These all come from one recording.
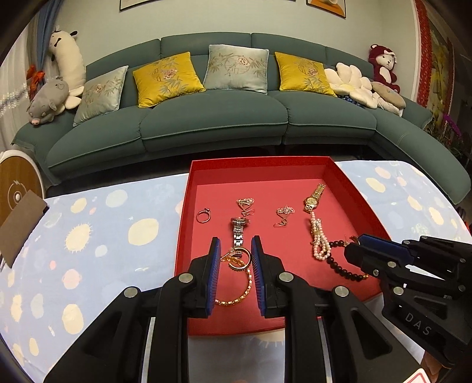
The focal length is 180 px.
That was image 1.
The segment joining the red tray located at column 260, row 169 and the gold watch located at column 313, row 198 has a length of 9.8 cm.
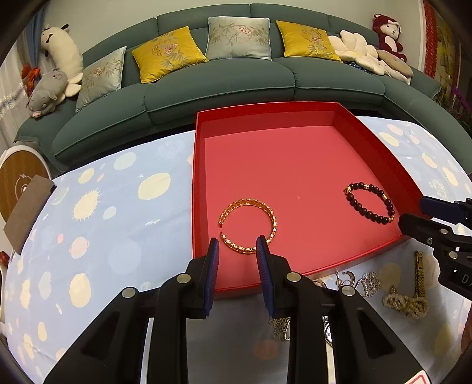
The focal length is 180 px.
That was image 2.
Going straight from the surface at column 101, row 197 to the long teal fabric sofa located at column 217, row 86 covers 66.2 cm.
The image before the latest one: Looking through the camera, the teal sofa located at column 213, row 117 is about 74.0 cm away.
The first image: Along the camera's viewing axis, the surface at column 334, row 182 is 27.7 cm out.
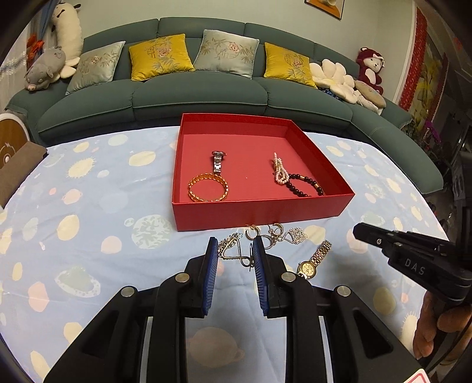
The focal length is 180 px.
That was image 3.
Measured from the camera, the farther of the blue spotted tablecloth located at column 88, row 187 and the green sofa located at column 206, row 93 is the green sofa.
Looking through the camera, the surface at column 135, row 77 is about 81.8 cm away.
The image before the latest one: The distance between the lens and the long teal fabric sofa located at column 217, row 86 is 67.0 cm.
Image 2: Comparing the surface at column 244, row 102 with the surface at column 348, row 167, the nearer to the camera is the surface at column 348, row 167.
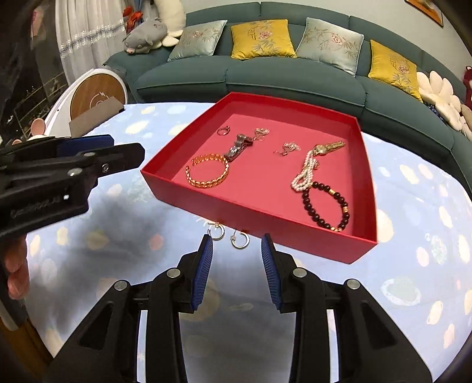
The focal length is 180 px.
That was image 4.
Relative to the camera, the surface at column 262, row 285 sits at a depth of 14.4 cm.
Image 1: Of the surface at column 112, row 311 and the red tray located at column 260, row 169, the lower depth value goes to the surface at column 112, row 311.
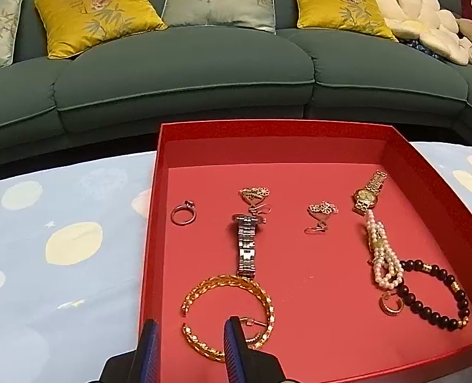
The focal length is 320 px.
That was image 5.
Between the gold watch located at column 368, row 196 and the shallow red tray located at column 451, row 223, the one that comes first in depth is the shallow red tray.
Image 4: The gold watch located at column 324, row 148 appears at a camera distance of 25.4 cm.
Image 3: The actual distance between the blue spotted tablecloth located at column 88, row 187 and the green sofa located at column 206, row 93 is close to 74.2 cm.
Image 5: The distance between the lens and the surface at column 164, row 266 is 21.4 cm.
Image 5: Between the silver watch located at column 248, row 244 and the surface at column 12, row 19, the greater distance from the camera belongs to the surface at column 12, row 19.
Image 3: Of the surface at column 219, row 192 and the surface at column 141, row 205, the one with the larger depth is the surface at column 219, row 192.
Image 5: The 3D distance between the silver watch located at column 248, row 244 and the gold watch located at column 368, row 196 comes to 13.0 cm.
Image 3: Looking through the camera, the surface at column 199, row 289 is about 7.4 cm away.
